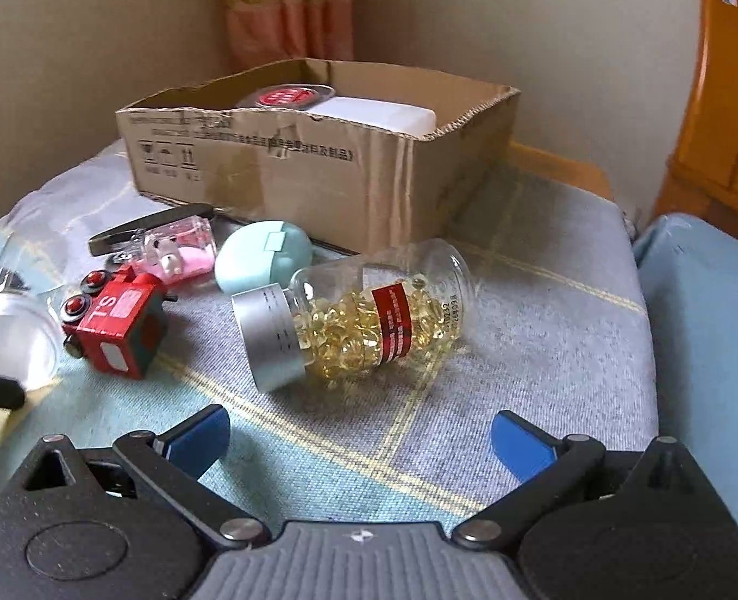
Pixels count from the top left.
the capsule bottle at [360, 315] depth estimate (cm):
15.2
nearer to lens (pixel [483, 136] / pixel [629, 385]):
pixel [629, 385]
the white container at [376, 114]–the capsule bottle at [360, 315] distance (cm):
17.0
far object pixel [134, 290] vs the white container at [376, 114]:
white container at [376, 114]
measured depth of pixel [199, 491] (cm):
6.4
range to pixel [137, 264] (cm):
19.1
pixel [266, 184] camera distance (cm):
22.5
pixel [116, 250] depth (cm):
21.7
